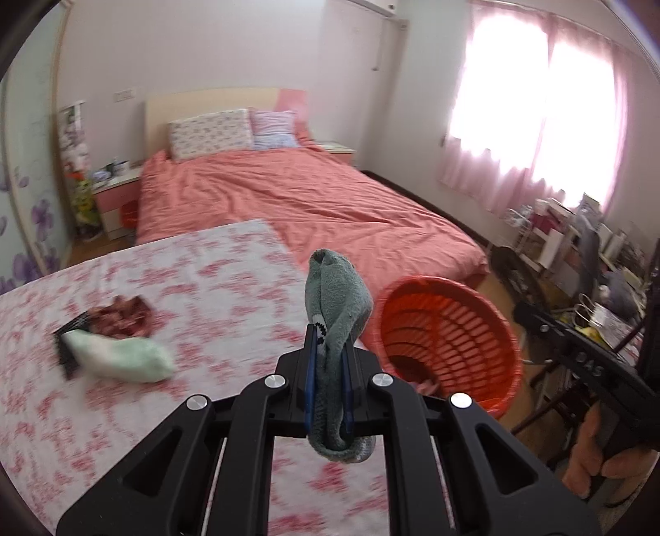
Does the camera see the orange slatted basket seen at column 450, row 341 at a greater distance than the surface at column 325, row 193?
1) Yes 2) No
2)

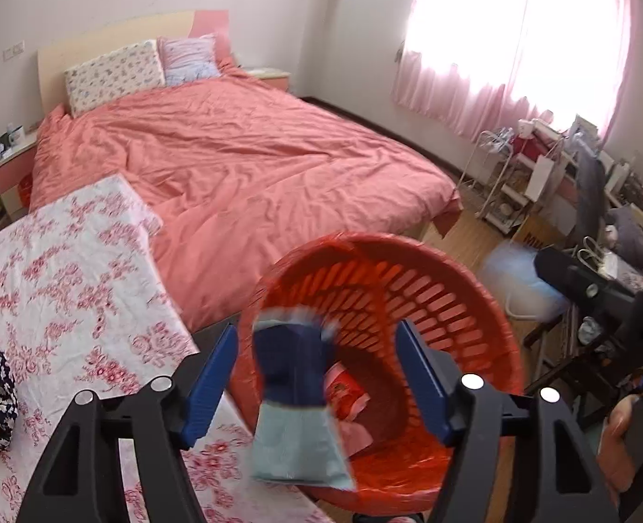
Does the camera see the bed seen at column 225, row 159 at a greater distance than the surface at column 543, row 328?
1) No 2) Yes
1)

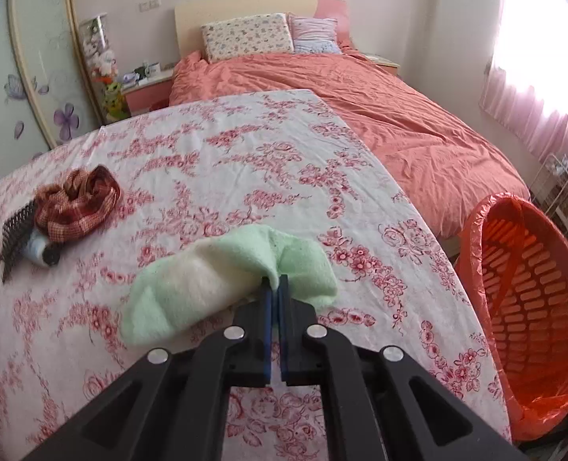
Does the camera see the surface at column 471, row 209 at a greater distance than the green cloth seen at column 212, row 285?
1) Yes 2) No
1)

